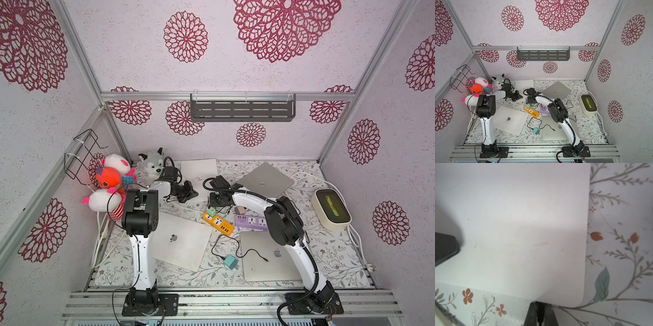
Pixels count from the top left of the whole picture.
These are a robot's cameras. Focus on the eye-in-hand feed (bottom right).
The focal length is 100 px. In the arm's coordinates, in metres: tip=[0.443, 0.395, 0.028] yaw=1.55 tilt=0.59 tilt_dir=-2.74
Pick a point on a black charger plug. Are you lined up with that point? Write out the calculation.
Black charger plug: pixel (540, 312)
Spot straight below the gripper: (541, 309)
Gap right in the picture ≈ -0.001 m
Gap up in the picture ≈ -0.003 m
Picture right, in the arm's axes = (cos(yaw), sin(yaw)) = (cos(1.55), sin(1.55)) = (0.021, 1.000)
Picture up, in the arm's axes = (-sin(yaw), cos(yaw)) = (-1.000, 0.021)
Move = gap right × picture right + gap up × picture up = -0.001 × (0.021, 1.000) + (-0.003) × (-1.000, 0.021) = (0.003, -0.001) m
Goal = tip + move = (0.443, 0.395) + (0.003, -0.001) = (0.446, 0.394) m
Length of the move = √(0.003² + (-0.001)²) = 0.003 m
Lined up (within 0.02 m)? 0.003 < 0.02, so yes
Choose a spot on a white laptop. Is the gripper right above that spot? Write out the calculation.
White laptop: pixel (506, 223)
Spot straight below the gripper: (541, 309)
Gap right in the picture ≈ -0.027 m
Gap up in the picture ≈ 0.071 m
Picture right, in the arm's axes = (cos(yaw), sin(yaw)) = (cos(1.55), sin(1.55)) = (0.021, 1.000)
Picture up, in the arm's axes = (-sin(yaw), cos(yaw)) = (-1.000, 0.021)
Move = gap right × picture right + gap up × picture up = -0.027 × (0.021, 1.000) + 0.071 × (-1.000, 0.021) = (-0.072, -0.026) m
Goal = tip + move = (0.443, 0.395) + (-0.072, -0.026) = (0.371, 0.369) m
Length of the move = √((-0.072)² + (-0.026)²) = 0.077 m
Lined up (within 0.02 m)? 0.077 ≥ 0.02, so no
